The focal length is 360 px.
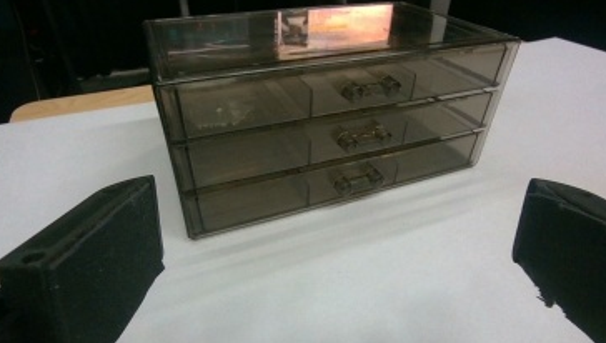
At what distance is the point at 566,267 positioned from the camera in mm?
73

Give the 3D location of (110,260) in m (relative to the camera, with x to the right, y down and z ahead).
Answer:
(-0.037, 0.017, 0.069)

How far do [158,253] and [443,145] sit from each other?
238mm

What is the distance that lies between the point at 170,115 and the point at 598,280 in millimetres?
170

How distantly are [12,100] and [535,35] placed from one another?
1737 mm

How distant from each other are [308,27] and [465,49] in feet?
0.43

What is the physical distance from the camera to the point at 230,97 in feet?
0.61

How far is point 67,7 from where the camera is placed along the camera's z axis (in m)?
1.60

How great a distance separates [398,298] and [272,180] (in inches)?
3.97

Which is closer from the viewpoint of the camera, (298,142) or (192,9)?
(298,142)

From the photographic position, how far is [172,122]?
0.588 ft

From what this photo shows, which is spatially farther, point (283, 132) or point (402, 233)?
point (402, 233)

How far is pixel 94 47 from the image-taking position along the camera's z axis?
5.595 feet

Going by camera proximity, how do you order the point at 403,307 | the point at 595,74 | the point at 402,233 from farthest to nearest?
the point at 595,74, the point at 402,233, the point at 403,307

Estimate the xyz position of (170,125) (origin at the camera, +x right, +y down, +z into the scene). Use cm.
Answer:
(-6.6, -2.3, 18.0)

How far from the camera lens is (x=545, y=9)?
1140 mm

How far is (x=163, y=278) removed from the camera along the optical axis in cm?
20.8

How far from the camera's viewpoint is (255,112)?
19.6cm

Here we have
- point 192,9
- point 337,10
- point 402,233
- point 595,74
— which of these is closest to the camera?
point 402,233

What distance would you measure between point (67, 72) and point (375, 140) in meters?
1.50

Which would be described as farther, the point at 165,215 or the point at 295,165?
the point at 165,215

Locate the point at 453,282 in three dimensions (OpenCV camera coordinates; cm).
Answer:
(8.8, 6.5, 20.9)

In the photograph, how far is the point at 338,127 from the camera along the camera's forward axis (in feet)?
0.73
